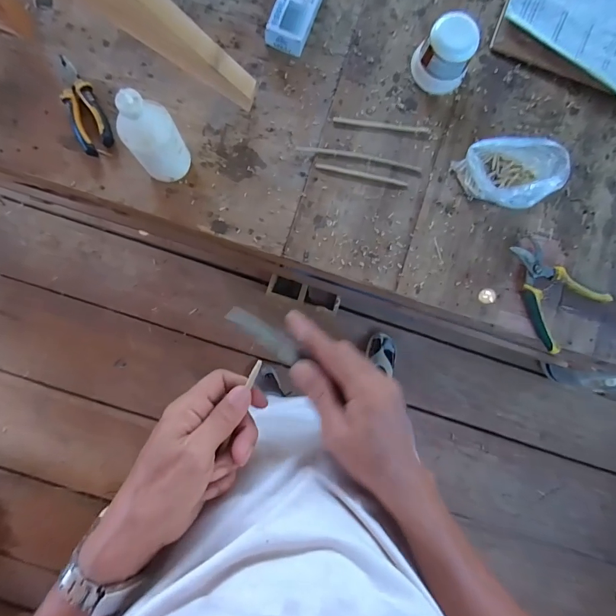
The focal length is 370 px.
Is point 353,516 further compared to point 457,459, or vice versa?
point 457,459

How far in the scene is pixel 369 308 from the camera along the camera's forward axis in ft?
4.256

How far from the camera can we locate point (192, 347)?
1.329 metres

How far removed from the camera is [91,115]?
0.601 meters

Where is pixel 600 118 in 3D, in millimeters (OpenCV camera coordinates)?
(516, -335, 652)

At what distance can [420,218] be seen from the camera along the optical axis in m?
0.624

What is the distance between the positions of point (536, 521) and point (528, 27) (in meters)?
1.564

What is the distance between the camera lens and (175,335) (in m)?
1.320

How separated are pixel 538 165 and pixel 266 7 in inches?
20.93

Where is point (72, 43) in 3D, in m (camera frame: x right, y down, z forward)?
(-0.390, -0.438, 0.613)

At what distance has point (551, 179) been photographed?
0.582 m

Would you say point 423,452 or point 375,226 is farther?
point 423,452

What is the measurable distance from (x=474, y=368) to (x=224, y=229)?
110.1 centimetres

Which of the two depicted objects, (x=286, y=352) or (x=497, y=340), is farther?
(x=497, y=340)

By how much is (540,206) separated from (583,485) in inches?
52.52

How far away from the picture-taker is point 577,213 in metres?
0.642

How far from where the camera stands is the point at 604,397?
52.68 inches

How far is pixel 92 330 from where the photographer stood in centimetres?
131.1

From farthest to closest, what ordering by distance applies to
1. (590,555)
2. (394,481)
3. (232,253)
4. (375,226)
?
1. (590,555)
2. (232,253)
3. (375,226)
4. (394,481)

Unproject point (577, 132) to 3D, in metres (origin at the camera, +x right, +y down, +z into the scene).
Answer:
(0.472, -0.307, 0.647)

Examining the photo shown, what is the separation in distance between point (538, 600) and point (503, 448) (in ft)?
2.047

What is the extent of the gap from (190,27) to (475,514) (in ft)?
5.531

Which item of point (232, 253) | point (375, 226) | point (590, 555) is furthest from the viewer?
point (590, 555)
